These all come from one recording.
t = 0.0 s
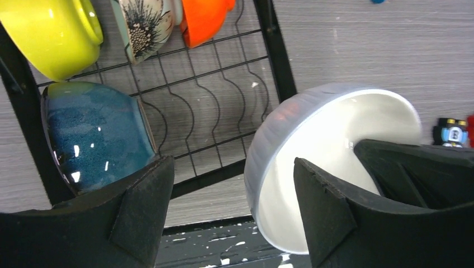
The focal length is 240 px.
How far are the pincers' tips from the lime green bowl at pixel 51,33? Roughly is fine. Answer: Looks like 7 inches.
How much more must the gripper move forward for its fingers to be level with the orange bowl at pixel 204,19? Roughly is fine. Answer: Approximately 6 inches.
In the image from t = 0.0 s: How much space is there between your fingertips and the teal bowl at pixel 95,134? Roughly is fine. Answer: I'd put it at 5 inches.
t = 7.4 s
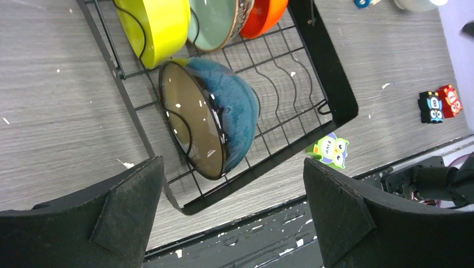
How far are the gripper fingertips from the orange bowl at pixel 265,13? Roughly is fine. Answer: Approximately 8 inches.
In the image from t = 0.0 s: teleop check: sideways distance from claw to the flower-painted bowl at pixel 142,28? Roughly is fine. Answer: Looks like 3 inches to the left.
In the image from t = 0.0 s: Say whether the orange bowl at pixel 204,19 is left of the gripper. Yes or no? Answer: yes
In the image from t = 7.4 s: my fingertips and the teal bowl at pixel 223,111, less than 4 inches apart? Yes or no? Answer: yes
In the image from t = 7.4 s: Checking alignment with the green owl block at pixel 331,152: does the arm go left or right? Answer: My answer: right.
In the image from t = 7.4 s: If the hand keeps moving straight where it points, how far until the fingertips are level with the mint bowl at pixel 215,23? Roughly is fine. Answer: 9 inches along the approach axis.
